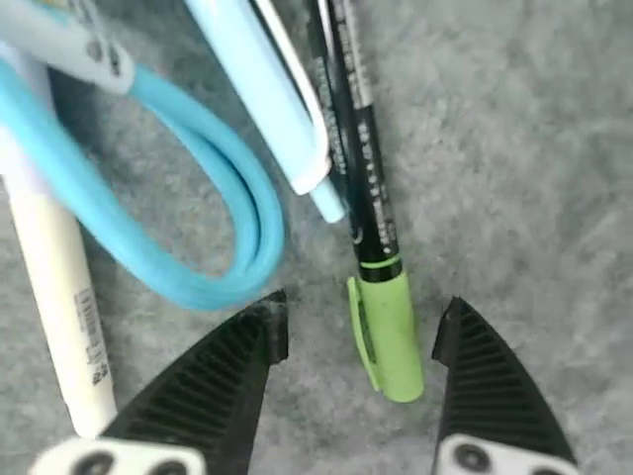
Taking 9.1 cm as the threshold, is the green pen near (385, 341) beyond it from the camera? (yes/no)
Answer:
yes
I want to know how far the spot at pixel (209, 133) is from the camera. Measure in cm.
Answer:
9.8
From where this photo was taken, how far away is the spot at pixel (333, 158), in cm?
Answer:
10.3
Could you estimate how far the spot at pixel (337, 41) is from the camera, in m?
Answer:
0.091
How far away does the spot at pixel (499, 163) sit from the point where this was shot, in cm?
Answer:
11.0
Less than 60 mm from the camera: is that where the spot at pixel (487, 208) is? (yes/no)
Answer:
no
